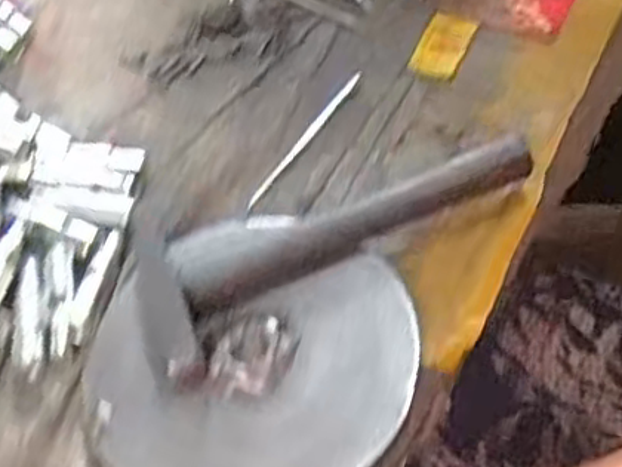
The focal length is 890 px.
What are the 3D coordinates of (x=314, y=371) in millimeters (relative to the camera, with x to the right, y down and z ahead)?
(2, 53, 353)

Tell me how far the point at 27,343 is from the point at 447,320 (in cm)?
16.9

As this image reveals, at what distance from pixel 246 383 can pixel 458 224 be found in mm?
112

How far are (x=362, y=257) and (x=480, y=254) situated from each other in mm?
51

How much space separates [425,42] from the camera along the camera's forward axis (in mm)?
464

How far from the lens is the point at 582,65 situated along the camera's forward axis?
431 millimetres

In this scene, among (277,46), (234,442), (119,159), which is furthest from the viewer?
(277,46)

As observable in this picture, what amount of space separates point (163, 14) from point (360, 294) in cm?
21.8

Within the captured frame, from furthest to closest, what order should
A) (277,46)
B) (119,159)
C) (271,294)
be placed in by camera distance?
1. (277,46)
2. (119,159)
3. (271,294)

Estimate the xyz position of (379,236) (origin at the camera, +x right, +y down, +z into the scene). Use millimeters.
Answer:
(30, 1, 384)

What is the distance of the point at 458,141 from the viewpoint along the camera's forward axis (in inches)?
16.26

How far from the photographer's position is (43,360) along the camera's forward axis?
37.3 centimetres

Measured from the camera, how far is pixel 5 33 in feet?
1.62

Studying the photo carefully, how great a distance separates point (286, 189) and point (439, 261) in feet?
0.27

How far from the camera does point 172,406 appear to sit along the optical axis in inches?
13.64

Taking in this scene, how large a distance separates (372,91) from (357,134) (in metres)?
0.03

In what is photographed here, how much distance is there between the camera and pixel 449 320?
369mm

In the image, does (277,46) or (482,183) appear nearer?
(482,183)

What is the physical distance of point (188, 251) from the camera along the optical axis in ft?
1.26

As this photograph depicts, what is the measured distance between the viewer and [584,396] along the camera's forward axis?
1.532 feet

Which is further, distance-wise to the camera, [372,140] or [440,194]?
[372,140]

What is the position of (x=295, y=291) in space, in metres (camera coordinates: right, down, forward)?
(-0.006, 0.024, 0.373)

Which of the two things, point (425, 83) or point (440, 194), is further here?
point (425, 83)
